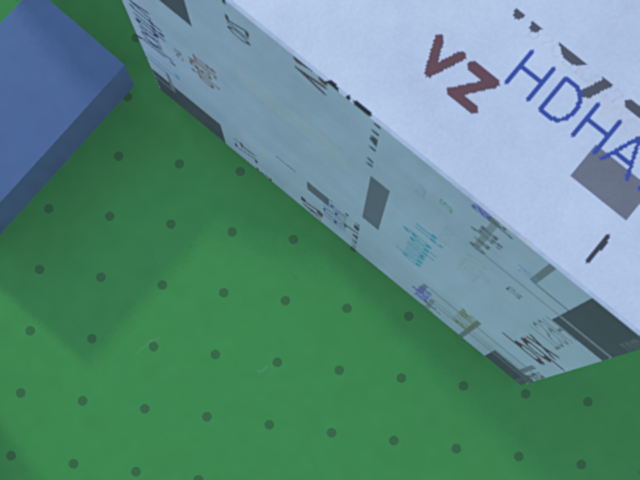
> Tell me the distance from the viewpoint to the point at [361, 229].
48.7 cm.
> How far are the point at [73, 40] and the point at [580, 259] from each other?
24.9 cm.
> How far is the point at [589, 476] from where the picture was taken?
53.0 cm.
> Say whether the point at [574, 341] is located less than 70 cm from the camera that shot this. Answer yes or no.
Yes.
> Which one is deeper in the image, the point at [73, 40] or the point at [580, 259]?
The point at [73, 40].
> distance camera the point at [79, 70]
51.9 cm.
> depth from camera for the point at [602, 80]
33.3 cm.
